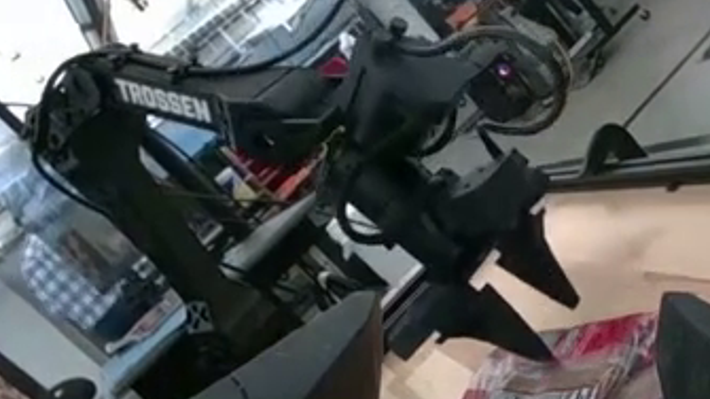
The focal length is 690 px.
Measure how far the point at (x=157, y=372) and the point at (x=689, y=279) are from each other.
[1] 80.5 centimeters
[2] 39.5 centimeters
1
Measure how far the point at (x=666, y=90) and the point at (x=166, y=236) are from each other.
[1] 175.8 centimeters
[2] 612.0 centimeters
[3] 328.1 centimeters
3
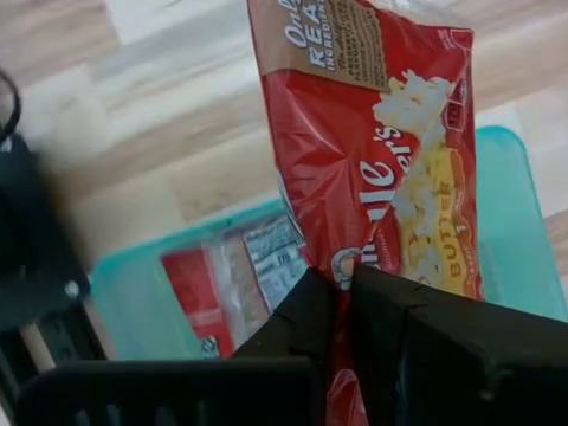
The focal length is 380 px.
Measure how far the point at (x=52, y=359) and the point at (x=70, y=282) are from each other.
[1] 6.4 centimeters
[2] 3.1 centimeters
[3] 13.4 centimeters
1
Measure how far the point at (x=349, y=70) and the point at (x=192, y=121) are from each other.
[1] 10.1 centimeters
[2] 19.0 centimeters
2
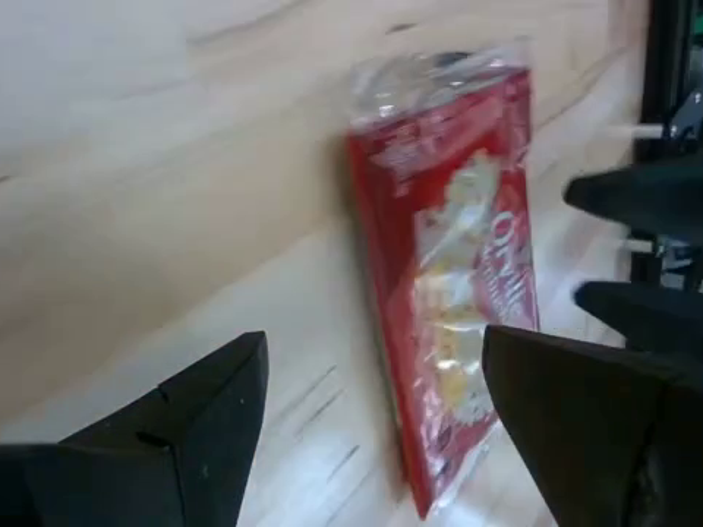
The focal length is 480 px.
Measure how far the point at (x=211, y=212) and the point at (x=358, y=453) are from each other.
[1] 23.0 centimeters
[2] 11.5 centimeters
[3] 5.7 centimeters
2
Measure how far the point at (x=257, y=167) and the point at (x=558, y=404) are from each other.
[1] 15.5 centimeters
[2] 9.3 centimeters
2
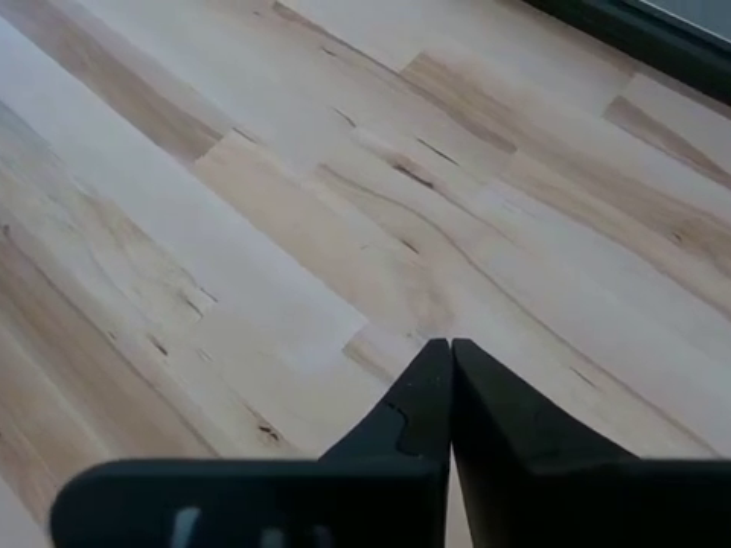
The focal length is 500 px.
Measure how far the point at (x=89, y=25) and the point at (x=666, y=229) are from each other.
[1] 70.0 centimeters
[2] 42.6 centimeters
2
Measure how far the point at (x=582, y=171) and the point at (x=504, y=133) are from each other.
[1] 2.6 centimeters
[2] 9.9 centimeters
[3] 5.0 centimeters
3
